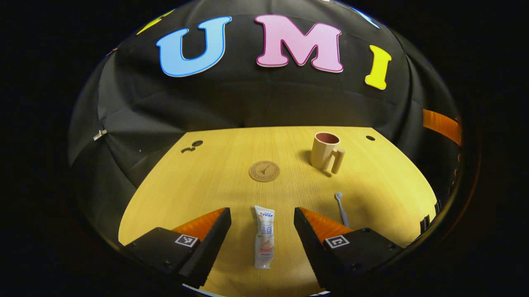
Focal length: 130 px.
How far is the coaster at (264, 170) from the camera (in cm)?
38.1
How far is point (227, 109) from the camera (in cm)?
53.5
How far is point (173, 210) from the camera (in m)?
0.25
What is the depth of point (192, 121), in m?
0.56
